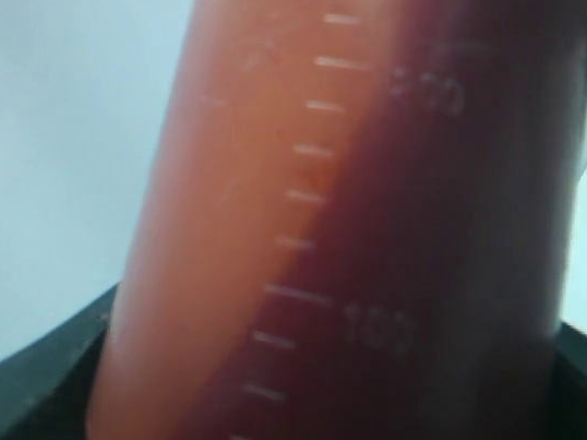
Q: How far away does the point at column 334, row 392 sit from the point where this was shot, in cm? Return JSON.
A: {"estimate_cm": 6.8}
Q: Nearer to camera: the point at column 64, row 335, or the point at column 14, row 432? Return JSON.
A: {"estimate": "point at column 14, row 432"}
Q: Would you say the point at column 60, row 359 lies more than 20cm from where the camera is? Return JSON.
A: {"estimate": false}
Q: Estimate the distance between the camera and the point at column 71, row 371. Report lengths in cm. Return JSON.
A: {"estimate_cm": 8.2}
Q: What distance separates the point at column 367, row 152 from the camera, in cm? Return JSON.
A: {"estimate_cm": 6.6}
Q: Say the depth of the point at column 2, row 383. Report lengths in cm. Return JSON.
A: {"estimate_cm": 7.8}
